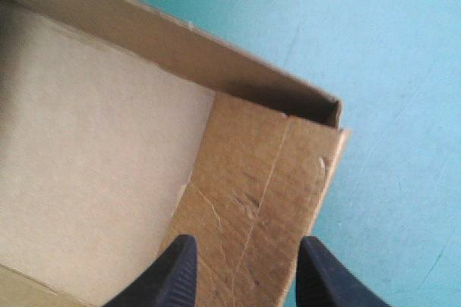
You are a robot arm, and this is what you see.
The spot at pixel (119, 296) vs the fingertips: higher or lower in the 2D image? lower
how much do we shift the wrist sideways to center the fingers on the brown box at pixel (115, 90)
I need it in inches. left 3.5 in
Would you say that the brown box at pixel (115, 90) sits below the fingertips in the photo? no
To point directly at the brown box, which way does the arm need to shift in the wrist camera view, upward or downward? up
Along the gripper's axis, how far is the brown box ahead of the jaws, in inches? 6.1 in
